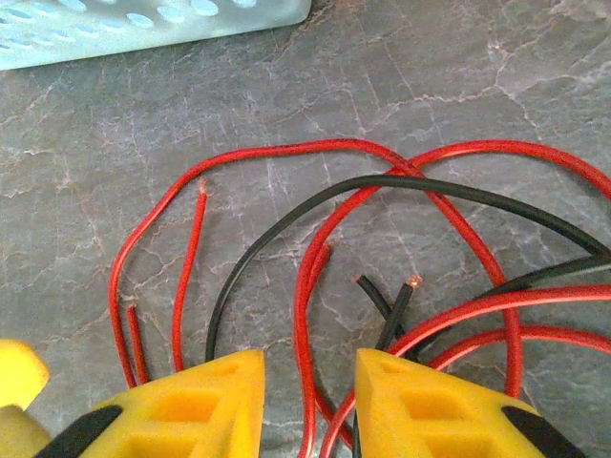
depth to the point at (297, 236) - 5 in
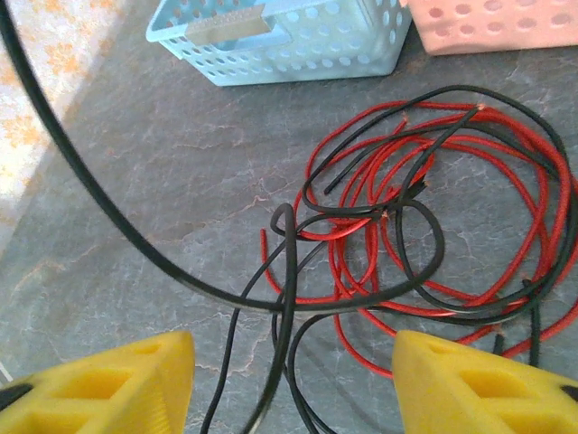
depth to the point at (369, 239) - 8 in
